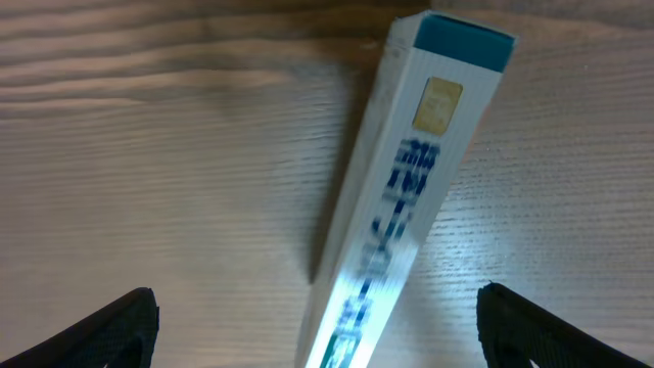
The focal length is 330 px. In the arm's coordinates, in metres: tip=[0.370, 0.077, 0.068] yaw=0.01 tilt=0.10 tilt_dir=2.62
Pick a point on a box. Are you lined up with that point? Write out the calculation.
Box: pixel (446, 54)
Going straight down, the gripper lands at: (327, 294)
Gap right in the image ≈ 0.025 m
Gap up in the image ≈ 0.067 m
Image right, in the arm's axes = (cos(yaw), sin(yaw)) = (cos(0.01), sin(0.01)) = (1.000, 0.010)
Image up, in the arm's axes = (-sin(yaw), cos(yaw)) = (-0.010, 1.000)
Move = gap right × image right + gap up × image up = 0.025 × (1.000, 0.010) + 0.067 × (-0.010, 1.000) = (0.024, 0.067) m
Target = tip + move = (0.370, 0.077) + (0.024, 0.067) = (0.394, 0.144) m
Distance to move = √(0.024² + 0.067²) = 0.071 m
Lined up (within 0.02 m)? 0.071 ≥ 0.02, so no
